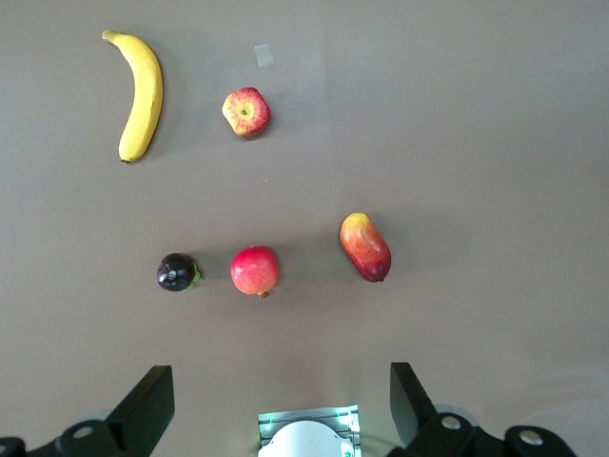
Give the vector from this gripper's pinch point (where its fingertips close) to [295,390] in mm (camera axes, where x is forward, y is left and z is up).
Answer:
(536, 13, -239)

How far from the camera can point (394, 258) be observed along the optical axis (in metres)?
0.640

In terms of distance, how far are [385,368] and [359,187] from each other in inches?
13.69

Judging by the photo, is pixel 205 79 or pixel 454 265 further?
pixel 454 265

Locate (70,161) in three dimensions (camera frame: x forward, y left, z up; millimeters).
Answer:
(589, 381, 115)

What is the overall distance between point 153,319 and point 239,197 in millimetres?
273

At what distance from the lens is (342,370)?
69.2 centimetres

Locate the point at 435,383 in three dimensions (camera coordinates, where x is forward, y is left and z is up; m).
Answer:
(0.702, -0.245, -0.288)

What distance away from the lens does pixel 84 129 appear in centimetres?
57.7

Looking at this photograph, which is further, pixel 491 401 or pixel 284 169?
pixel 491 401

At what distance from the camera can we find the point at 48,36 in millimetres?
545

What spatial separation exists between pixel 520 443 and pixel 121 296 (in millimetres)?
675

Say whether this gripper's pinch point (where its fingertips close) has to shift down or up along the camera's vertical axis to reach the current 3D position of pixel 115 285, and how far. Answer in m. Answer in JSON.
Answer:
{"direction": "down", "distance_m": 0.029}

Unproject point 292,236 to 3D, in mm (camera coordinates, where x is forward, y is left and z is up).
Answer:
(627, 25, -7)

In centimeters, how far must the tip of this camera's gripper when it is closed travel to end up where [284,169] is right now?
46.6

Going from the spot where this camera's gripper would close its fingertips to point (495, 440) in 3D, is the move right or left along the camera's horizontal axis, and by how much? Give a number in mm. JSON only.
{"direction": "right", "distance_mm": 64}

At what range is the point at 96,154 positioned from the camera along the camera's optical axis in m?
0.587

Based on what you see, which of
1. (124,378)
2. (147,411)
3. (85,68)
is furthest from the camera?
(124,378)

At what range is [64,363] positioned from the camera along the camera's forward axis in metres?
0.675

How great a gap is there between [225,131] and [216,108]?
39 mm

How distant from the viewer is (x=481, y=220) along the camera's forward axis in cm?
62.6

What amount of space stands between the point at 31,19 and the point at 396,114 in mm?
562

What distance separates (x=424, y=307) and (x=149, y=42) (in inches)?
24.69

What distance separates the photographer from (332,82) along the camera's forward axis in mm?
569

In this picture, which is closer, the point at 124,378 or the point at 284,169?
the point at 284,169

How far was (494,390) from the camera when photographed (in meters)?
0.709

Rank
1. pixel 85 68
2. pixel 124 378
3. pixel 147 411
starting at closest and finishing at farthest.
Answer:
pixel 147 411
pixel 85 68
pixel 124 378
